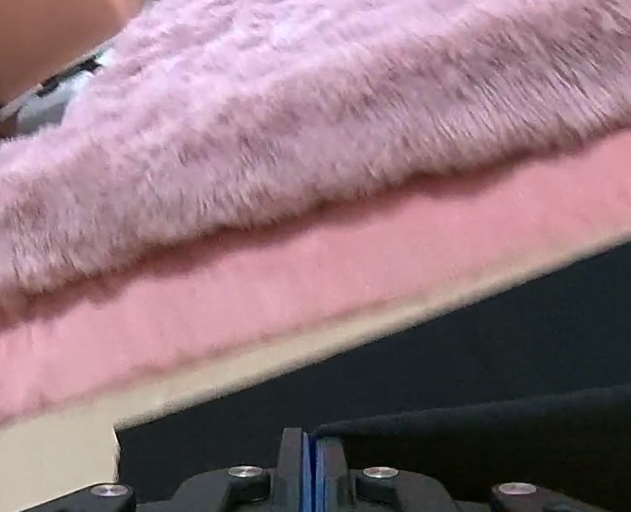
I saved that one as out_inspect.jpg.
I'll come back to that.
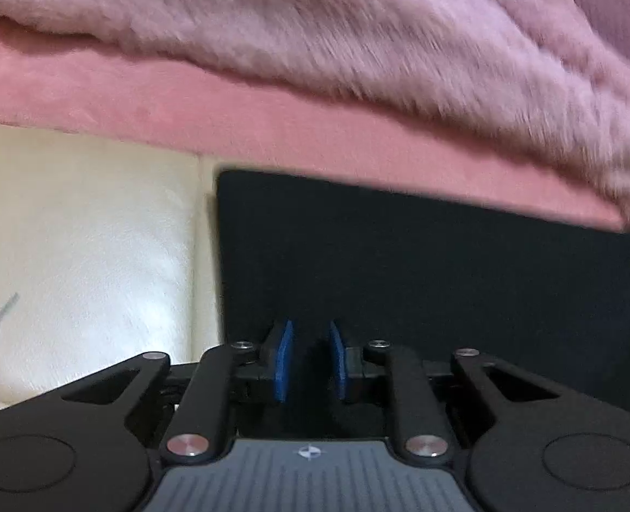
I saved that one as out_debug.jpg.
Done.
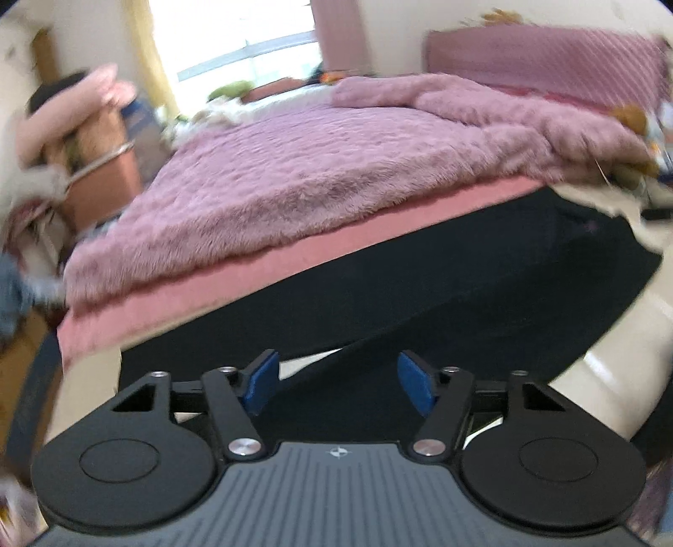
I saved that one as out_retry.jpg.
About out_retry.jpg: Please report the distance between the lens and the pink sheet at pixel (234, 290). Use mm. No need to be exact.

551

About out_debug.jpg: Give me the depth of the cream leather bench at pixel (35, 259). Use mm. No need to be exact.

161

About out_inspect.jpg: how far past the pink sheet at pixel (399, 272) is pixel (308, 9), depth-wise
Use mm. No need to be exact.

200

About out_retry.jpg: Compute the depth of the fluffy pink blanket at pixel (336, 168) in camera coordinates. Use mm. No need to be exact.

604

